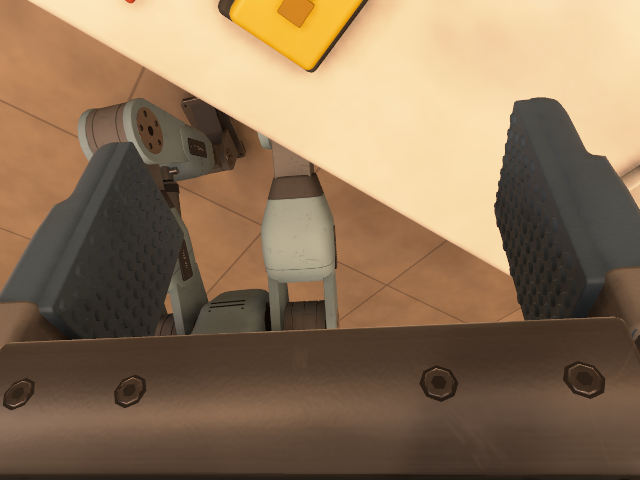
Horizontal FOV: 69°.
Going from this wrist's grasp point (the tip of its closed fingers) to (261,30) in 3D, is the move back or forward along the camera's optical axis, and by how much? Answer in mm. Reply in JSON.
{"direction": "forward", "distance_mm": 287}

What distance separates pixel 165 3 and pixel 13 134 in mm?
1328

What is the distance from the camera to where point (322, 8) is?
0.403m

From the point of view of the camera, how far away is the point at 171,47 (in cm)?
46.9

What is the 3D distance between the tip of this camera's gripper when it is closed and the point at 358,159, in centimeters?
44.6

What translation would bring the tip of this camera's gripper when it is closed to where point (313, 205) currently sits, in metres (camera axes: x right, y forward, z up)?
(-0.013, 0.734, 0.046)

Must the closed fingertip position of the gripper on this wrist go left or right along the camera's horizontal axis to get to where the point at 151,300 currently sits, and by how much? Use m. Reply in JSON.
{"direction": "left", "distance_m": 0.046}

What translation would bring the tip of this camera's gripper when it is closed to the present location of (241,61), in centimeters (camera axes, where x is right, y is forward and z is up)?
(-8.1, 34.8, 16.5)

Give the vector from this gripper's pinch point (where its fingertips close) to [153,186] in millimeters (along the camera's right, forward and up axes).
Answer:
(-47, 1, -2)

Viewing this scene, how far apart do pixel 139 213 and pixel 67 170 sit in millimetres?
1677

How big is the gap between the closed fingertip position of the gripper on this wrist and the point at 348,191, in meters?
1.513

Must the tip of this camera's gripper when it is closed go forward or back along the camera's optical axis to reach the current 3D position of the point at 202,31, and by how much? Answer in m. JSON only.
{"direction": "forward", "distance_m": 0.327}

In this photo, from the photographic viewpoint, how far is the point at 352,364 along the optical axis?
0.213 feet

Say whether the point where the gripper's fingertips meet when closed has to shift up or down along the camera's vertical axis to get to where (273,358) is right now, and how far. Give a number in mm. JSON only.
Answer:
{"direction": "down", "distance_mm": 34}

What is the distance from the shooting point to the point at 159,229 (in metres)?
0.134

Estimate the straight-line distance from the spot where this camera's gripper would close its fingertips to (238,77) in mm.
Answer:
401

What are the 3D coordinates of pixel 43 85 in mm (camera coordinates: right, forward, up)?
(-796, 1352, 445)

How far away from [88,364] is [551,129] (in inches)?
3.87

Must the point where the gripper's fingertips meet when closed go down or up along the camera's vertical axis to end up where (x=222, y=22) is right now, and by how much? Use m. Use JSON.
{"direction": "up", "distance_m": 0.191}

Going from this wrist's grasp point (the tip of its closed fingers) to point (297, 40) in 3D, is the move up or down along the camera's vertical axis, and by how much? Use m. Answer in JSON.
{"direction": "up", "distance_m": 0.163}
